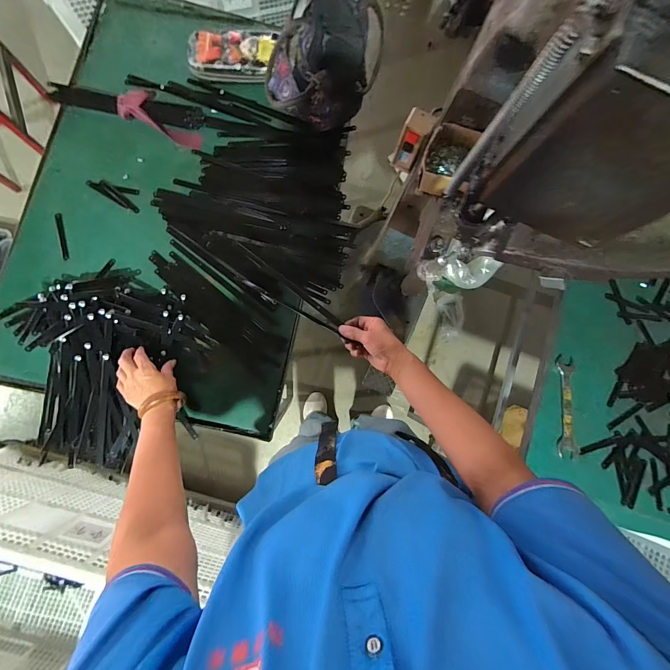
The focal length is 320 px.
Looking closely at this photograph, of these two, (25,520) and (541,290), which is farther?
(541,290)

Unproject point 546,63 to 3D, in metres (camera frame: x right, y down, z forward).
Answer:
(0.121, -0.155, 0.182)

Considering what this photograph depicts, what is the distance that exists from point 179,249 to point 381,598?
2.381ft

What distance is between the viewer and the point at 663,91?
0.141m

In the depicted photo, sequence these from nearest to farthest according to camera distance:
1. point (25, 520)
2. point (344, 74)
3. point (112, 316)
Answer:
1. point (112, 316)
2. point (344, 74)
3. point (25, 520)

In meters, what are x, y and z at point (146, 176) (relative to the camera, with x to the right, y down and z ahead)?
(-0.429, -0.361, 0.724)

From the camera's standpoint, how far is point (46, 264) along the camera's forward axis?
0.684 m

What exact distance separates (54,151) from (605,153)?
98.1cm

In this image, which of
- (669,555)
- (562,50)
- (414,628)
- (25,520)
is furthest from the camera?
(669,555)

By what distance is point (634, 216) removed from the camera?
8.29 inches

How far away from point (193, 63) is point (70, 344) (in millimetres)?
670

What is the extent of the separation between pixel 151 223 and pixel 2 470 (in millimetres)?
1168

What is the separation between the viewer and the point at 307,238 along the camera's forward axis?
27.94 inches

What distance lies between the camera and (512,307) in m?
1.517

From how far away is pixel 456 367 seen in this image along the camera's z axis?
1507 millimetres

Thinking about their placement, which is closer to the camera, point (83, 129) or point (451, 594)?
point (451, 594)

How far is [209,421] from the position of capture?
0.668m

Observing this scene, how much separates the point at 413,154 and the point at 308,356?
991 mm

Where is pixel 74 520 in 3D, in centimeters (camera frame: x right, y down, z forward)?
(-77.8, 55.2, 94.9)

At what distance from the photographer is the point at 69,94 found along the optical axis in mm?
710

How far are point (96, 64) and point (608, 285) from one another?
49.71 inches

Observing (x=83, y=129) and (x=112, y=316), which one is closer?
(x=112, y=316)

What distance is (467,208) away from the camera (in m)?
0.294
